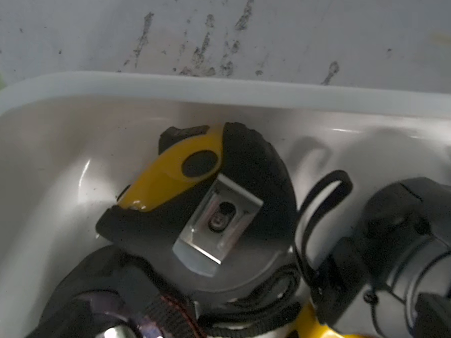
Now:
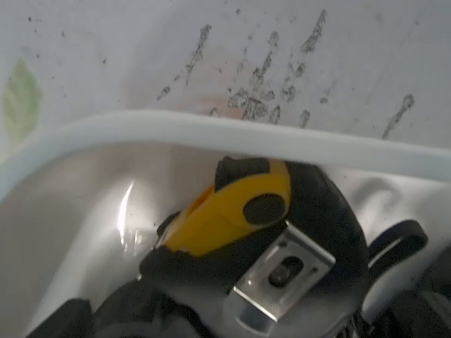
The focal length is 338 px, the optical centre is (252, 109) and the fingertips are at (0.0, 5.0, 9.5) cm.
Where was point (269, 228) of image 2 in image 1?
[205, 180]
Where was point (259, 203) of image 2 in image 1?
[195, 159]
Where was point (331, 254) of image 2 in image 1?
[258, 197]
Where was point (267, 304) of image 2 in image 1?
[209, 248]
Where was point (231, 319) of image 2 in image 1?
[179, 265]
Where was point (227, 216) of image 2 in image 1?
[168, 173]
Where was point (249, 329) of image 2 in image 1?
[196, 272]
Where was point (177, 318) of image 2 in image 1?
[132, 268]
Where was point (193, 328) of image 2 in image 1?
[146, 276]
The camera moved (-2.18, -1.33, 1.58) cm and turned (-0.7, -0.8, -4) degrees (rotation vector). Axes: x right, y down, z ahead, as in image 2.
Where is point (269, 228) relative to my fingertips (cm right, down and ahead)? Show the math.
Match in image 1: (205, 180)
Lens distortion: small
Corrected for the turn = (205, 180) rotated by (0.7, 0.8, 4) degrees = (205, 172)
Parallax in x = 205 − 269 = -64 px
Pixels from centre = 205 − 252 = -47 px
Depth = (focal length × move right − pixels from centre × move ahead) ÷ parallax = (338 × (-2.18) − (-47) × 1.58) ÷ (-64) = (-736.84 − (-74.26)) ÷ (-64) = -662.58 ÷ (-64) = 10.4 cm
Right of the camera ≈ 0.5 cm
Down from the camera ≈ 3.4 cm
From the fingertips = (right, down, depth) − fingertips = (0.5, 3.4, 10.4) − (0.0, 5.0, 9.5) = (0.5, -1.6, 0.9) cm
If I closed now, would that point be between the fingertips? no
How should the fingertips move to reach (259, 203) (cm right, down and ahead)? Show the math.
Match in image 1: (195, 159)
Lens distortion: small
Corrected for the turn = (195, 159) rotated by (0.7, 0.8, 4) degrees = (197, 151)
Parallax in x = 197 − 259 = -62 px
Pixels from centre = 197 − 252 = -55 px
Depth = (focal length × move right − pixels from centre × move ahead) ÷ parallax = (338 × (-2.18) − (-55) × 1.58) ÷ (-62) = (-736.84 − (-86.9)) ÷ (-62) = -649.94 ÷ (-62) = 10.5 cm
Right of the camera ≈ 0.2 cm
Down from the camera ≈ 2.7 cm
From the fingertips = (right, down, depth) − fingertips = (0.2, 2.7, 10.5) − (0.0, 5.0, 9.5) = (0.2, -2.3, 1.0) cm
If I closed now, would that point be between the fingertips? no
